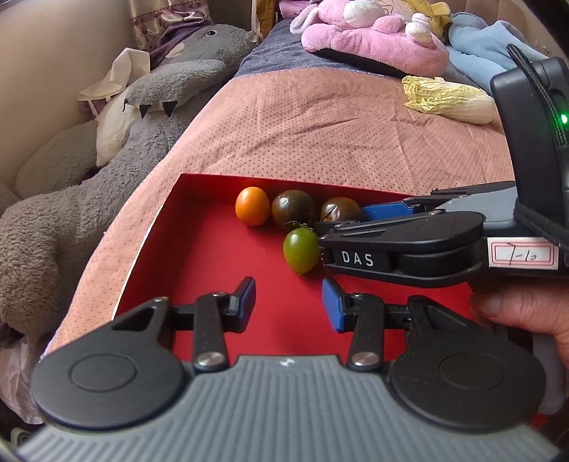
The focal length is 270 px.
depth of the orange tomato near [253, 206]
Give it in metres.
0.215 m

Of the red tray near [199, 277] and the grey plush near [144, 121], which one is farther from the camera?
the grey plush

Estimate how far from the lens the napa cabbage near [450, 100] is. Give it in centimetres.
38.9 cm

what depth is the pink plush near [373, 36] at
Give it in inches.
18.1 in

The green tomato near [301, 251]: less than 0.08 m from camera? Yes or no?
no

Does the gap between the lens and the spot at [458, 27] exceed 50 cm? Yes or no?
yes

